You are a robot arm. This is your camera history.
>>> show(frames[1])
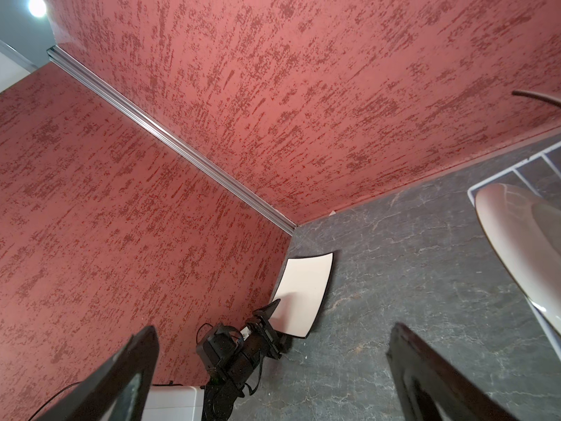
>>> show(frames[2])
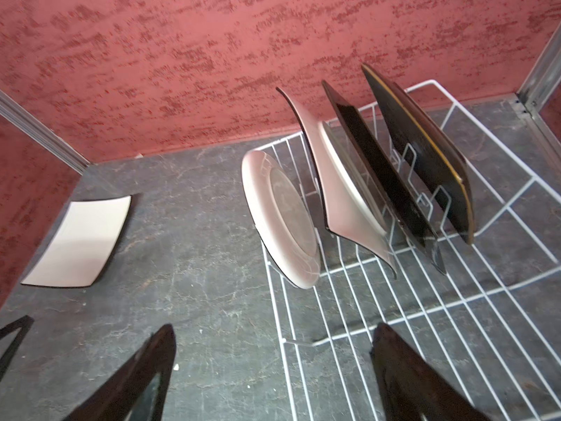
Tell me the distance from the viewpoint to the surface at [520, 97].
49.9 centimetres
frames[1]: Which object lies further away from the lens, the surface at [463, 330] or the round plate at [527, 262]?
the surface at [463, 330]
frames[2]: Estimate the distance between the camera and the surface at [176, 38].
43.9 centimetres
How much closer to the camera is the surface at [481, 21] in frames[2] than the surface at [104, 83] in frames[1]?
30.1 centimetres
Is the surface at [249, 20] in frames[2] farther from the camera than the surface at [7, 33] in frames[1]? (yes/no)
no
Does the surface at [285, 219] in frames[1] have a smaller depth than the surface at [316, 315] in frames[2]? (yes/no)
no
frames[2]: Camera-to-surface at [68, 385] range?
40.1 centimetres
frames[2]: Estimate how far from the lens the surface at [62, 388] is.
40.1 centimetres
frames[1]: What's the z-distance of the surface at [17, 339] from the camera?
50.6 centimetres
